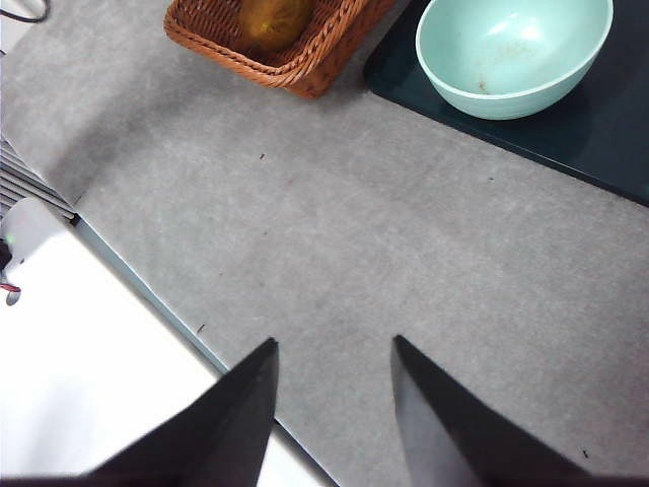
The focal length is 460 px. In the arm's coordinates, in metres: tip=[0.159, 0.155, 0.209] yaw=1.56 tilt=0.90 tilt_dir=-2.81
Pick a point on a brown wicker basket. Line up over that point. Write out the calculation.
Brown wicker basket: pixel (204, 25)
Going straight down, the gripper lands at: (451, 419)
Gap right in the picture ~ -0.193 m
Gap up in the picture ~ 0.363 m
Picture right, in the arm's axes = (cos(yaw), sin(yaw)) = (cos(1.56), sin(1.56)) = (0.011, 1.000)
Picture up, in the arm's axes = (-sin(yaw), cos(yaw)) = (-1.000, 0.011)
Move = gap right * picture right + gap up * picture up = -0.193 * (0.011, 1.000) + 0.363 * (-1.000, 0.011) = (-0.365, -0.189) m
New position = tip + move = (0.159, 0.155) + (-0.365, -0.189) = (-0.206, -0.034) m
Length of the move = sqrt((-0.365)**2 + (-0.189)**2) = 0.411 m
Already lined up (within 0.02 m)? 0.411 >= 0.02, so no
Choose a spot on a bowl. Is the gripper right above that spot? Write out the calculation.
Bowl: pixel (501, 60)
Going straight down, the gripper lands at: (451, 419)
Gap right in the picture ~ 0.067 m
Gap up in the picture ~ 0.256 m
Picture right, in the arm's axes = (cos(yaw), sin(yaw)) = (cos(1.56), sin(1.56)) = (0.011, 1.000)
Picture up, in the arm's axes = (-sin(yaw), cos(yaw)) = (-1.000, 0.011)
Move = gap right * picture right + gap up * picture up = 0.067 * (0.011, 1.000) + 0.256 * (-1.000, 0.011) = (-0.255, 0.070) m
New position = tip + move = (0.159, 0.155) + (-0.255, 0.070) = (-0.096, 0.225) m
Length of the move = sqrt((-0.255)**2 + 0.070**2) = 0.264 m
Lined up (within 0.02 m)? 0.264 >= 0.02, so no
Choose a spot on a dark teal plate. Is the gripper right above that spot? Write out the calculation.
Dark teal plate: pixel (591, 136)
Going straight down, the gripper lands at: (451, 419)
Gap right in the picture ~ 0.112 m
Gap up in the picture ~ 0.174 m
Picture right, in the arm's axes = (cos(yaw), sin(yaw)) = (cos(1.56), sin(1.56)) = (0.011, 1.000)
Picture up, in the arm's axes = (-sin(yaw), cos(yaw)) = (-1.000, 0.011)
Move = gap right * picture right + gap up * picture up = 0.112 * (0.011, 1.000) + 0.174 * (-1.000, 0.011) = (-0.173, 0.114) m
New position = tip + move = (0.159, 0.155) + (-0.173, 0.114) = (-0.014, 0.269) m
Length of the move = sqrt((-0.173)**2 + 0.114**2) = 0.207 m
Lined up (within 0.02 m)? 0.207 >= 0.02, so no
